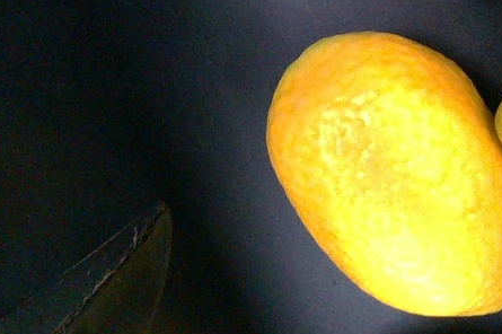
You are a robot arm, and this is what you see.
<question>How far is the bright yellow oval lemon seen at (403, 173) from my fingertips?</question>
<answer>My estimate: 16mm.</answer>
